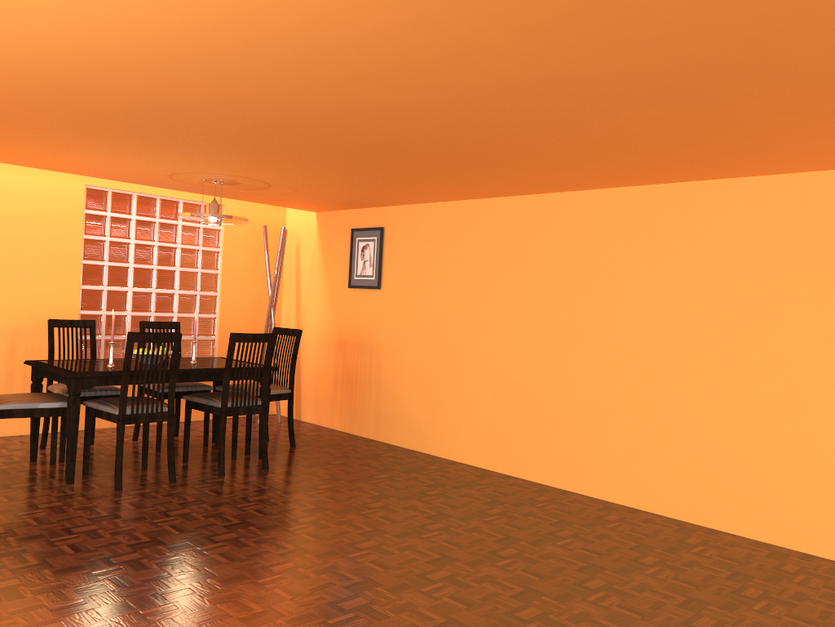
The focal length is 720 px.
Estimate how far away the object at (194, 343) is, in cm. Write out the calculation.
Edge pixels: (195, 316), (193, 365)
True span ≈ 30.4 cm
Apparent span = √((195 - 193)² + (365 - 316)²) = 49 px
Depth = focal length × true span / apparent span = 720 × 30.4 / 49 = 446.7 cm
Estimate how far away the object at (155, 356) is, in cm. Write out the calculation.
Edge pixels: (124, 357), (180, 355)
True span ≈ 33.4 cm
Apparent span = √((180 - 124)² + (357 - 355)²) = 56 px
Depth = focal length × true span / apparent span = 720 × 33.4 / 56 = 429.4 cm
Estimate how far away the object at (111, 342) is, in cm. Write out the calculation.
Edge pixels: (112, 309), (110, 369)
True span ≈ 33.7 cm
Apparent span = √((112 - 110)² + (369 - 309)²) = 60 px
Depth = focal length × true span / apparent span = 720 × 33.7 / 60 = 404.4 cm
